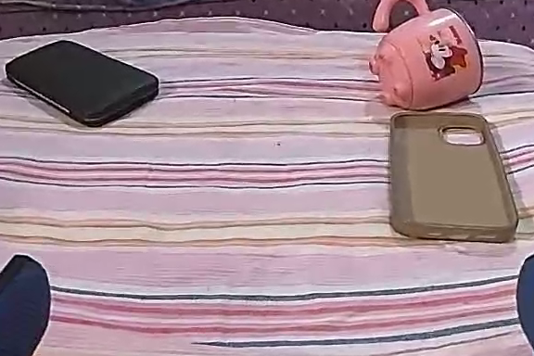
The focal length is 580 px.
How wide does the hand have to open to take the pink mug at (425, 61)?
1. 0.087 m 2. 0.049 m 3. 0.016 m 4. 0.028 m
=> 1.
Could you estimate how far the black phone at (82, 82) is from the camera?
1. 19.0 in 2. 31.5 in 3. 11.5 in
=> 1.
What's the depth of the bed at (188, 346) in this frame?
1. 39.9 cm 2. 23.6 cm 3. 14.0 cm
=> 2.
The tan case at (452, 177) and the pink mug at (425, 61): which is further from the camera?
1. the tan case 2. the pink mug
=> 2.
